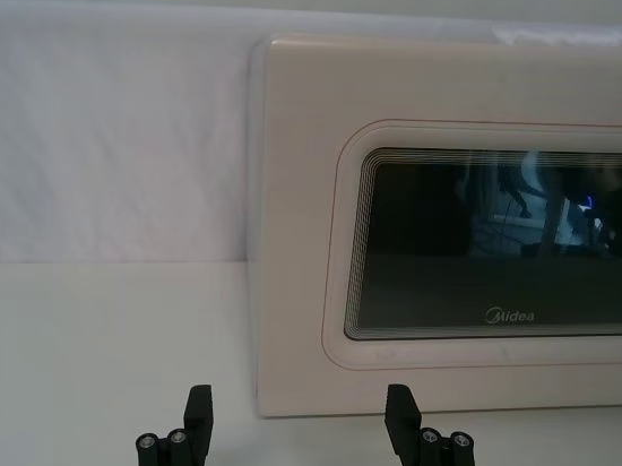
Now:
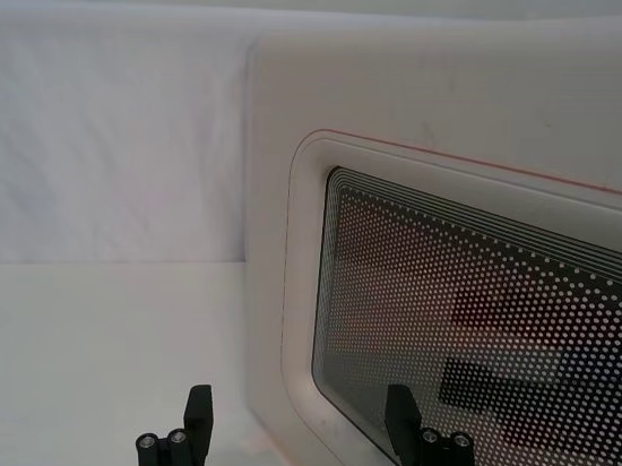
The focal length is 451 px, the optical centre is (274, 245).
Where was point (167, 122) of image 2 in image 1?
[169, 121]
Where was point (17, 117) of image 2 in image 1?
[18, 115]
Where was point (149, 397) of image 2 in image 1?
[151, 397]
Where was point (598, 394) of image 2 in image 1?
moved
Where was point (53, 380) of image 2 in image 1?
[55, 380]
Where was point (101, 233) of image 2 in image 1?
[101, 232]
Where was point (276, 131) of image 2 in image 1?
[281, 129]
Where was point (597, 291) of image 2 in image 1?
moved
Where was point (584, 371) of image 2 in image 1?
moved
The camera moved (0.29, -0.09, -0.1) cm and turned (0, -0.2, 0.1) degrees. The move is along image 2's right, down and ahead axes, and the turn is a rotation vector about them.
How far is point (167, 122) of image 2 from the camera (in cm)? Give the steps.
In image 1: (169, 121)
Lens distortion: small
With the camera's turn undone = (169, 121) rotated by (0, 0.2, -0.1) degrees = (170, 121)
Disparity in x = 170 - 167 = 3 px, too small to triangulate
Depth ≈ 50.4 cm
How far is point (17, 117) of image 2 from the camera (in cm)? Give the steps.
In image 1: (18, 115)
Lens distortion: small
With the camera's turn undone = (18, 115) rotated by (0, 0.2, -0.1) degrees = (20, 116)
Disparity in x = 20 - 17 = 3 px, too small to triangulate
Depth ≈ 48.6 cm
